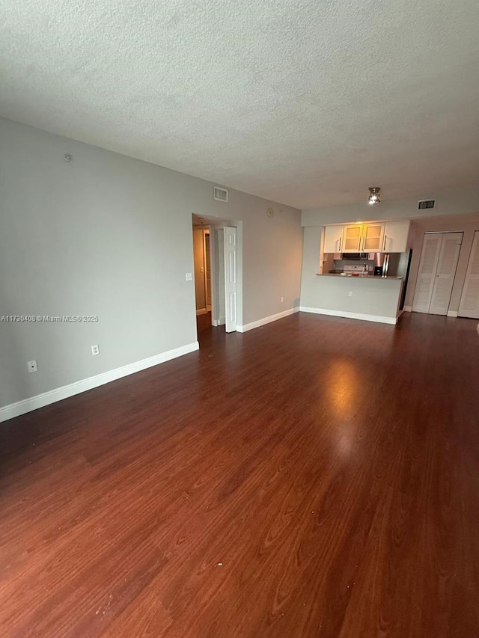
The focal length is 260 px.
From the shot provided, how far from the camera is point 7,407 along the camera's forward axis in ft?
7.75

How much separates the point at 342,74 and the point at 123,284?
2.70 m

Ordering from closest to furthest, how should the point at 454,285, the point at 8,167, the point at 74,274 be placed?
the point at 8,167, the point at 74,274, the point at 454,285

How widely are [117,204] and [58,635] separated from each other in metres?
3.18

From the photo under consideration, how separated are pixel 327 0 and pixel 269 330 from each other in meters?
4.29

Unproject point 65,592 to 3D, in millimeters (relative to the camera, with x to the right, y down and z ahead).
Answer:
(-784, 1234, 1163)

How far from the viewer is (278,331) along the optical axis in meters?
5.04

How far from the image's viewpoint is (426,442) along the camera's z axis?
211 cm

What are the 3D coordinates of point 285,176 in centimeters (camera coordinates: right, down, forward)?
(64, -197, 358)

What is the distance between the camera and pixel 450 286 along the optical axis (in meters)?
6.20

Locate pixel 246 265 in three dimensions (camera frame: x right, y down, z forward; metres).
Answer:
(0.13, -0.99, 4.79)

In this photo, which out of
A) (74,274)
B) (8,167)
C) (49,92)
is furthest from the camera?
(74,274)

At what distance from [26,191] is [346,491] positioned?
3.43m

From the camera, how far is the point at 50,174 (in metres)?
2.37

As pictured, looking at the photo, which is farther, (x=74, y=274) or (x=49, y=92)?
(x=74, y=274)

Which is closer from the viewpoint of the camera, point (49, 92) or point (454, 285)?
point (49, 92)

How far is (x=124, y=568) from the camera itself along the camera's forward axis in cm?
125

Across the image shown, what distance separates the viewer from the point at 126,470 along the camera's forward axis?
1839 mm

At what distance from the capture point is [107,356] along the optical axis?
304 cm

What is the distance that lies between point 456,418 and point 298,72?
3090mm

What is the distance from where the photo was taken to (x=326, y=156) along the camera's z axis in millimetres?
2848

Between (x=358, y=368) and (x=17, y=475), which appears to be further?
(x=358, y=368)

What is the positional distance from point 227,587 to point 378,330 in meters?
4.94
